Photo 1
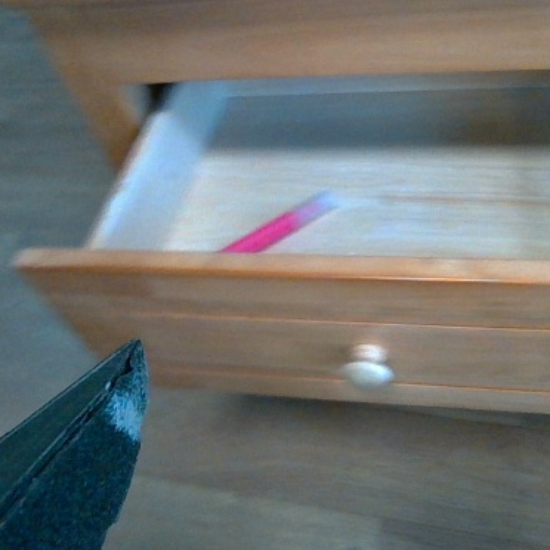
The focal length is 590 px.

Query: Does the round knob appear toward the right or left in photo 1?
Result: Right
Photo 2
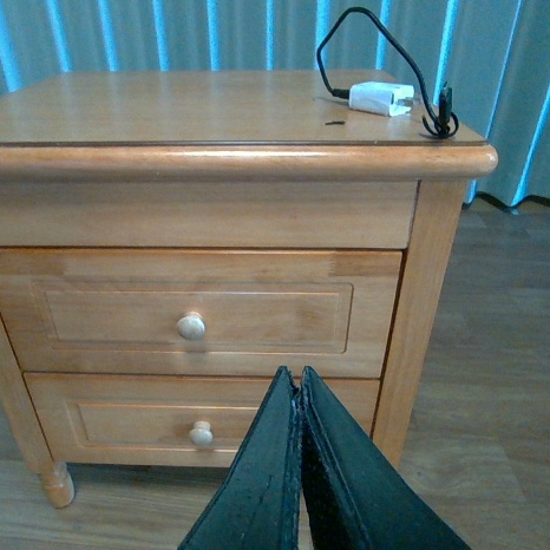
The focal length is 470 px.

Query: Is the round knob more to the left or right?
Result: Left
